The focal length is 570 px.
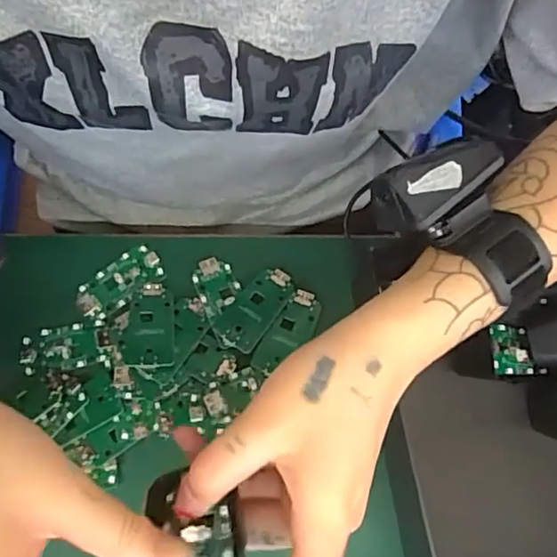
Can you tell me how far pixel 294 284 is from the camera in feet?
1.34

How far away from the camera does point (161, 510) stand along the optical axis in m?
0.26

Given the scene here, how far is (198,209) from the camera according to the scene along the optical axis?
0.46m

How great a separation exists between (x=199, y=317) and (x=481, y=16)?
0.25 metres

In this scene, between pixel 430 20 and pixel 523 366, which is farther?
pixel 523 366

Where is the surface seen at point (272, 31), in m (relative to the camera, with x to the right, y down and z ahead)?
(-0.002, -0.103, 0.240)

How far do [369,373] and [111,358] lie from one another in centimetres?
21.2

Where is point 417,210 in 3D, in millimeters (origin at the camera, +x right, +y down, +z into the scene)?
(65, -32, 267)

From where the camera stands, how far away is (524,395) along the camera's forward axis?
1.295 ft

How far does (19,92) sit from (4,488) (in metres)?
0.18

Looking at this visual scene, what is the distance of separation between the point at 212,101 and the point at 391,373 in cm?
15.2

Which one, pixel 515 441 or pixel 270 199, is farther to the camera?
pixel 270 199

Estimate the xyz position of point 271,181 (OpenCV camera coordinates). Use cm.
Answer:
(-0.5, -7.4, 44.0)

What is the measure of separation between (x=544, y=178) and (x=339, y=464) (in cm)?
17.3

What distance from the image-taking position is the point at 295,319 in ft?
1.32

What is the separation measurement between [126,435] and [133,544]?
16.4 centimetres

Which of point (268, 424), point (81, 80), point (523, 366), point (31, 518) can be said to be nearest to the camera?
point (31, 518)

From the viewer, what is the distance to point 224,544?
0.758 ft

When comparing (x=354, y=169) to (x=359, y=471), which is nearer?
(x=359, y=471)

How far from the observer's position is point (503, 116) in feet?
1.86

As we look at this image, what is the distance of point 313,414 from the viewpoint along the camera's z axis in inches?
9.38

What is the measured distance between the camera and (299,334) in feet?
1.31

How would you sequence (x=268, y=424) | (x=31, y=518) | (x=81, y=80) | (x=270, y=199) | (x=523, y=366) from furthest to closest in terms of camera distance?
(x=270, y=199), (x=523, y=366), (x=81, y=80), (x=268, y=424), (x=31, y=518)
